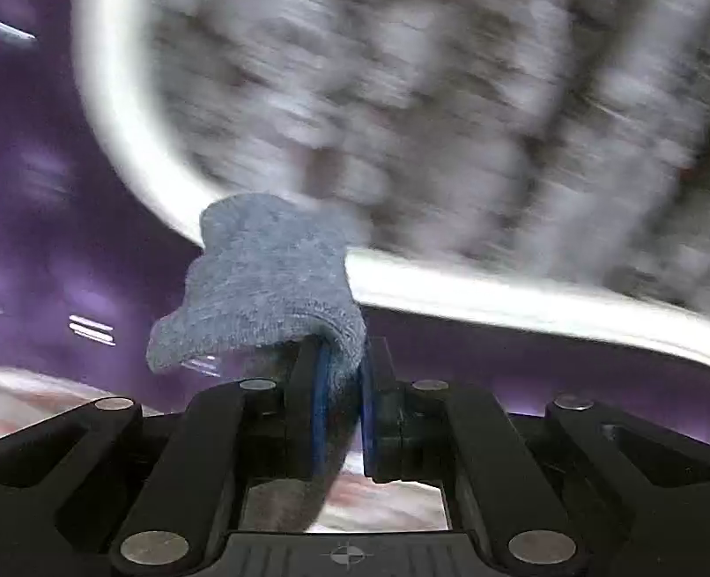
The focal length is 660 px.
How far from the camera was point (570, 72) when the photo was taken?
46.8cm

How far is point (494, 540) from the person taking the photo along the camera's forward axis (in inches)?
2.58

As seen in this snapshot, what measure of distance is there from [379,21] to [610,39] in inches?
7.18

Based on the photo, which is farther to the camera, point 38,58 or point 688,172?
point 688,172

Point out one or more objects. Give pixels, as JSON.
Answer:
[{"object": "blue-grey knit garment", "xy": [258, 290]}]

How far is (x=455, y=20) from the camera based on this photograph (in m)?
0.484

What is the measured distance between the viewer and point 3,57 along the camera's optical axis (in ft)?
1.366

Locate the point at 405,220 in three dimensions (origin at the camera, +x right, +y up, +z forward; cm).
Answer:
(4.3, 5.7, 55.6)

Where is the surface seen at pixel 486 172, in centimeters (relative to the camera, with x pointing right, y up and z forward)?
(10.7, 9.2, 51.7)

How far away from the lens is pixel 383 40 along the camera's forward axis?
0.494 meters

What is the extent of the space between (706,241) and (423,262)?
0.872 ft

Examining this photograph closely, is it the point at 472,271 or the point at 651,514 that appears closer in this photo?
the point at 651,514

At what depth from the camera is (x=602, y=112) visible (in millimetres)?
470

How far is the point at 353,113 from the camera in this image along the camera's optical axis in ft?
1.703

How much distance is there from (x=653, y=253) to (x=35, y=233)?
515 millimetres

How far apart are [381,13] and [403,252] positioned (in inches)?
7.94

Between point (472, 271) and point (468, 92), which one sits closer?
point (468, 92)

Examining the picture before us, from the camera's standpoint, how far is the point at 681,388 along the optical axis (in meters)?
0.576
